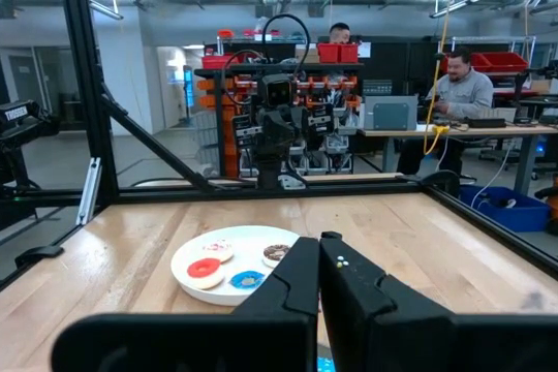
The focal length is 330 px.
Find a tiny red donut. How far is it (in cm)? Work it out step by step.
Location: (204, 268)
Edge pixels: (188, 273), (220, 262)
Apparent span = sqrt((220 - 188)**2 + (273 - 262)**2) = 34 px
Real span ~ 4.2 cm
Depth = focal length * real span / apparent span = 330 * 4.2 / 34 = 40.8 cm
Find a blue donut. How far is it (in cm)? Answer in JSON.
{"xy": [247, 280], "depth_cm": 42.1}
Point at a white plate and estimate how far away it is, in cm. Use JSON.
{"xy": [249, 239], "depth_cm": 53.0}
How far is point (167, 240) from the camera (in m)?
0.551
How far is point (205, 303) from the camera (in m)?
0.391
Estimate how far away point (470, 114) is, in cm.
231.1
